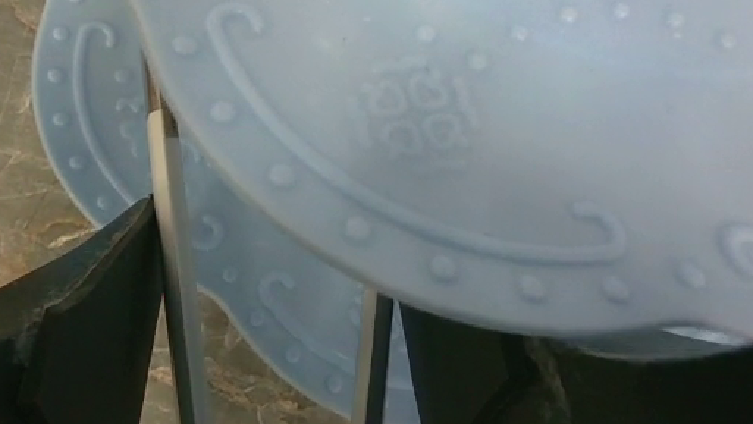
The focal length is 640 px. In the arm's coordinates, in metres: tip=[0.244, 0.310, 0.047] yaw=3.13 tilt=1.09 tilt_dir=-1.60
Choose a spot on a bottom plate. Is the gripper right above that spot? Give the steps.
Bottom plate: pixel (291, 300)
Where the gripper would land: (279, 211)
Gap right in the picture ≈ 0.004 m
Gap up in the picture ≈ -0.022 m
Picture right, in the arm's axes = (cos(yaw), sin(yaw)) = (cos(3.13), sin(3.13)) = (-1.000, 0.012)
Picture up, in the arm's axes = (-sin(yaw), cos(yaw)) = (-0.012, -1.000)
Move = gap right × picture right + gap up × picture up = 0.004 × (-1.000, 0.012) + (-0.022) × (-0.012, -1.000) = (-0.004, 0.022) m
Target = tip + move = (0.244, 0.310) + (-0.004, 0.022) = (0.240, 0.332) m
Distance to move = √((-0.004)² + 0.022²) = 0.022 m
Lined up (within 0.02 m)? 0.022 ≥ 0.02, so no
